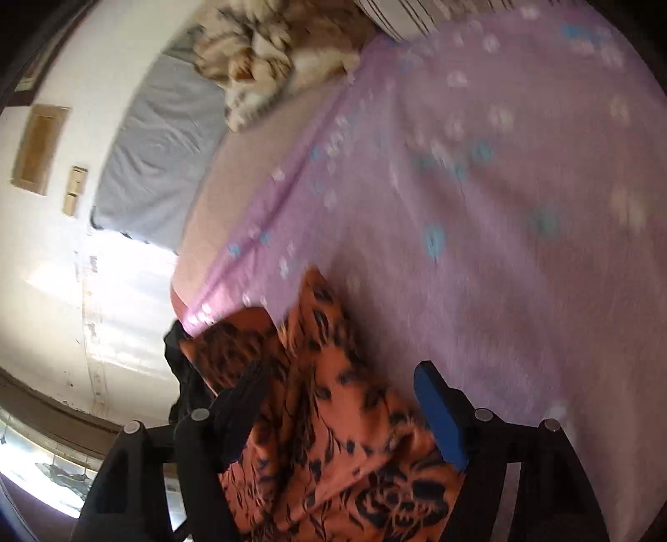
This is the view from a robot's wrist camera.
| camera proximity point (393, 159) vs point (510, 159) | point (510, 159) |
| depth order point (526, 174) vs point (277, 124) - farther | point (277, 124) |
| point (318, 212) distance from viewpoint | 34.3 cm |
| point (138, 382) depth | 84.4 cm |
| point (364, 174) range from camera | 26.7 cm |
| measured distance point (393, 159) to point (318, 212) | 14.5 cm |
